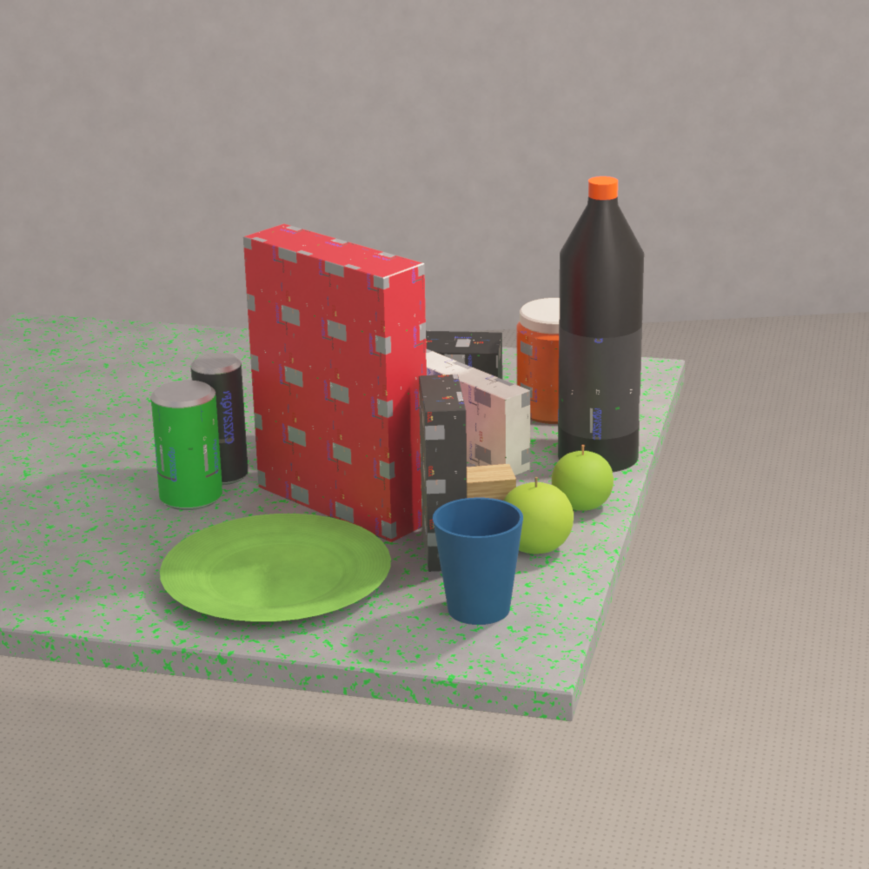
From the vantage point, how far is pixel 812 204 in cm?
448.0

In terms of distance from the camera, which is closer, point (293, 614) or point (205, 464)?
point (293, 614)

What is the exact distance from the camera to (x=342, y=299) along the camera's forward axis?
1.831 m

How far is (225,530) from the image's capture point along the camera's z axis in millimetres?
1899

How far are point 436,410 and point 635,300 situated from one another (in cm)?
31.2

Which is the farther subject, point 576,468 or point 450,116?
point 450,116

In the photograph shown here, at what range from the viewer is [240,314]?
4467 mm

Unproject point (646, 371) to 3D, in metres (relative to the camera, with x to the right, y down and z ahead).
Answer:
(0.257, -0.076, 2.298)

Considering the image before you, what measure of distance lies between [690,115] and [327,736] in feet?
6.611

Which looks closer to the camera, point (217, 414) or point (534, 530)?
point (534, 530)

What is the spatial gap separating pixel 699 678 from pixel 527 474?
1141 millimetres

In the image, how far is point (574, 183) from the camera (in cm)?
440.9

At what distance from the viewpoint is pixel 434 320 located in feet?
14.815

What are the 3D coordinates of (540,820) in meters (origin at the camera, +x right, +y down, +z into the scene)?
(0.153, 0.554, 2.723)

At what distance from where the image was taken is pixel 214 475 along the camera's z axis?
1.969 meters

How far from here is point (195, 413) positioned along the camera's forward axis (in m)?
1.927

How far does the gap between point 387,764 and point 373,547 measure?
1.076 m
